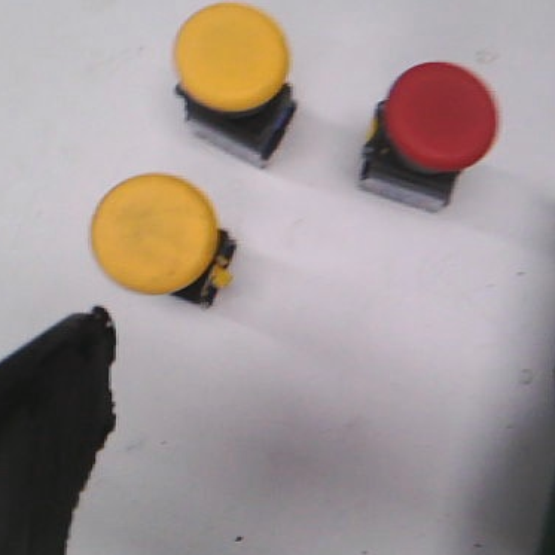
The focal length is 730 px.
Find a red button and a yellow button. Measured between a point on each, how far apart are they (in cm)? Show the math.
Red button: pixel (439, 107), depth ≈ 23.8 cm
Yellow button: pixel (231, 51), depth ≈ 23.6 cm
Difference across the image ≈ 7.0 cm
Depth difference = 23.8 − 23.6 = 0.2 cm
Straight-line distance = √(difference across the image² + depth difference²) = √(7.0² + 0.2²) = 7.0 cm
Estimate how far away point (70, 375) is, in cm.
9.8
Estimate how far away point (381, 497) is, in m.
0.276
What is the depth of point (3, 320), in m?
0.280
